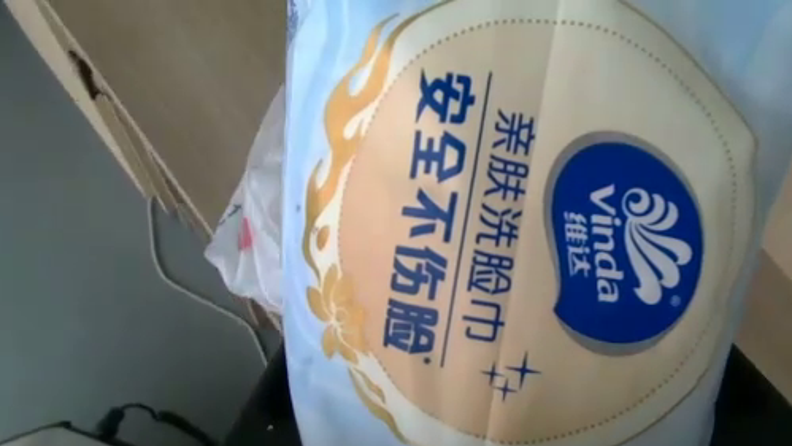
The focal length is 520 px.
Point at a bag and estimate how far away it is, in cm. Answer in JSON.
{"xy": [542, 145], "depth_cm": 6.1}
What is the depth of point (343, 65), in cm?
6.4
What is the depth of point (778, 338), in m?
0.55
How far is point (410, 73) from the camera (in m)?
0.06
